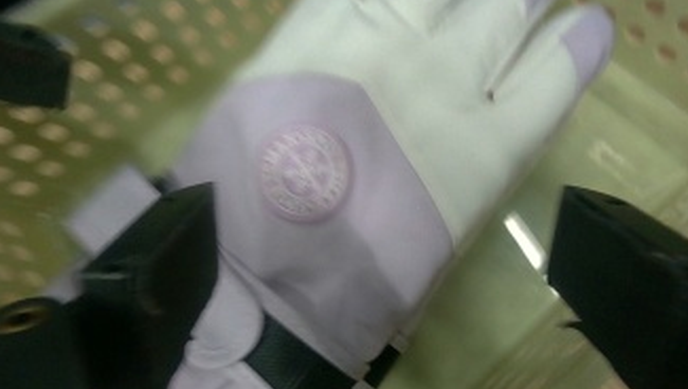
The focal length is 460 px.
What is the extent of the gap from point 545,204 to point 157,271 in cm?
17.5

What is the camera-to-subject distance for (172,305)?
0.072m

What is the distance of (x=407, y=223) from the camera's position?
134mm

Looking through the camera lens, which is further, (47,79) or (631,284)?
(47,79)

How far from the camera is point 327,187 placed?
0.447ft

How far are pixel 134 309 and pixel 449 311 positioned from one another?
148 mm

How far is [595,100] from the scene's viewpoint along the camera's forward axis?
0.213 meters

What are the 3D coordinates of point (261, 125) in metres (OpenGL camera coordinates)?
(-0.024, 0.020, -0.134)

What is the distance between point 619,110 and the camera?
0.688 ft

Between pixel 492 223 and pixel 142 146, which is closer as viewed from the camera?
pixel 492 223

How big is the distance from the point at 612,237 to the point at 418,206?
6.3 cm

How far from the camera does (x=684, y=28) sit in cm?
18.5

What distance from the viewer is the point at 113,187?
0.436 ft

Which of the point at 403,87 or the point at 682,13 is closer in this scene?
the point at 403,87

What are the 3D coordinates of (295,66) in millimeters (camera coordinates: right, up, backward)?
(-15, 40, -143)

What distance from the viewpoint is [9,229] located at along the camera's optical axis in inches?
8.00

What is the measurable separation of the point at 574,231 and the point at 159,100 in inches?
7.96

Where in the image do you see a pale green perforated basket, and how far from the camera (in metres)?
(49, 151), 0.208 metres
